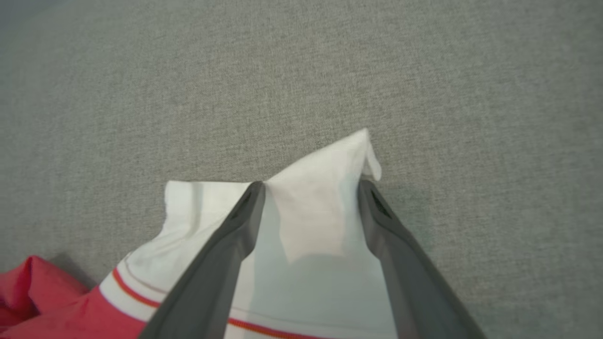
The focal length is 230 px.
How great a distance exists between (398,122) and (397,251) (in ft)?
0.234

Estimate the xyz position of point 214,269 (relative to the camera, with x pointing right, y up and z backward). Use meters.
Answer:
(-0.025, -0.029, -0.066)

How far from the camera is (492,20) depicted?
12.2 cm

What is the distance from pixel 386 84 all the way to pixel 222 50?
103mm

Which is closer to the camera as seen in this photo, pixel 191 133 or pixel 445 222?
pixel 445 222

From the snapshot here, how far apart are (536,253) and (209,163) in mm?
166

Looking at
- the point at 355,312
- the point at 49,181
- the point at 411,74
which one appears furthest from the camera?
the point at 49,181

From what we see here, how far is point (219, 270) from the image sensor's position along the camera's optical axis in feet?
0.218

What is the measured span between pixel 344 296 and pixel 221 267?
2.38 inches

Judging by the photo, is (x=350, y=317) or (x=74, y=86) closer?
(x=350, y=317)

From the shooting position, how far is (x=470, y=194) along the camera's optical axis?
0.107m

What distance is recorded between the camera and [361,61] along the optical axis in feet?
0.422

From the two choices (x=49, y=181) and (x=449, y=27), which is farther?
(x=49, y=181)

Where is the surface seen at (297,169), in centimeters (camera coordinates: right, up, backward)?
(-0.2, -0.1, -11.0)

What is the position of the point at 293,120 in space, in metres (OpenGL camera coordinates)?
(-0.004, 0.027, -0.127)

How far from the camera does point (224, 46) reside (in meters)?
0.147

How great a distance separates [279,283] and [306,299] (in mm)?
14

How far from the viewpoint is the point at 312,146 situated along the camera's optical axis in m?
0.123

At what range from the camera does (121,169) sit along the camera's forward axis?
14.0 cm

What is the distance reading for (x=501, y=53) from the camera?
0.385ft

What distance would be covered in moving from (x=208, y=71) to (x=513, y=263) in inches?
7.50

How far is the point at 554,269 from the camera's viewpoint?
0.096 metres

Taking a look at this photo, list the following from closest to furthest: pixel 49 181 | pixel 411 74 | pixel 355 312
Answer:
pixel 355 312 → pixel 411 74 → pixel 49 181
